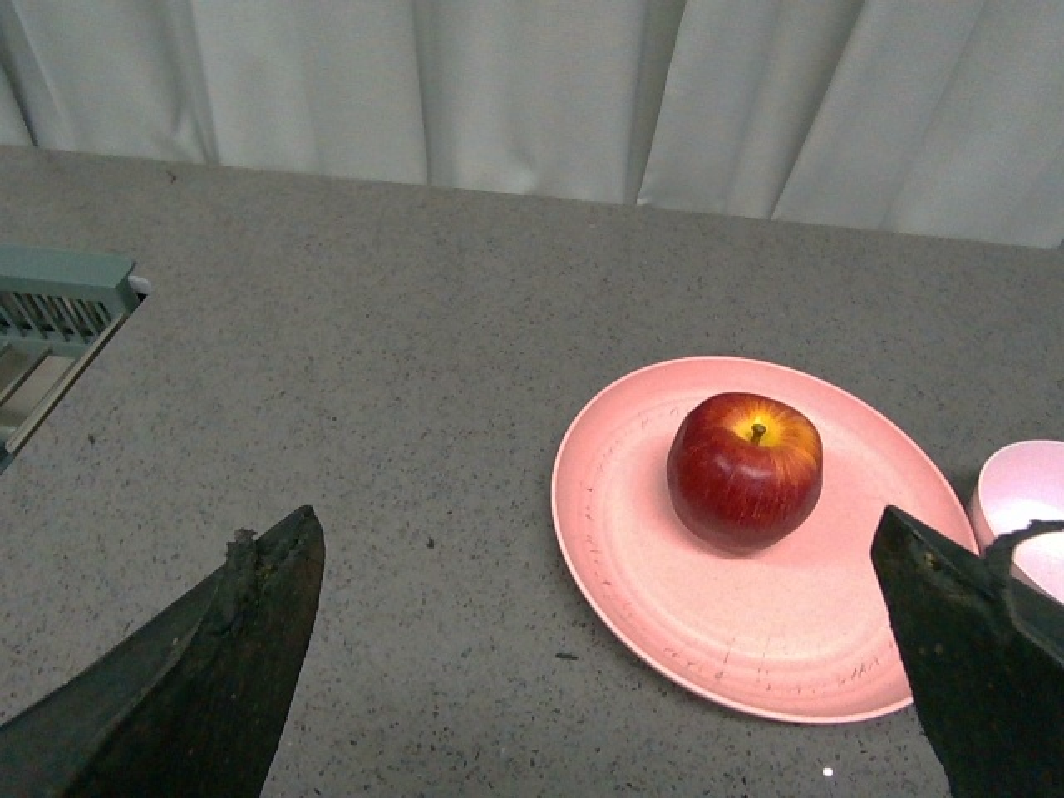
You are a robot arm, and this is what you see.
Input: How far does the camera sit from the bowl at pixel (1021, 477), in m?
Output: 0.383 metres
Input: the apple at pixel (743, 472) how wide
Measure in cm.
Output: 7.4 centimetres
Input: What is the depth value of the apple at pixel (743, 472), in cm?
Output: 31.5 centimetres
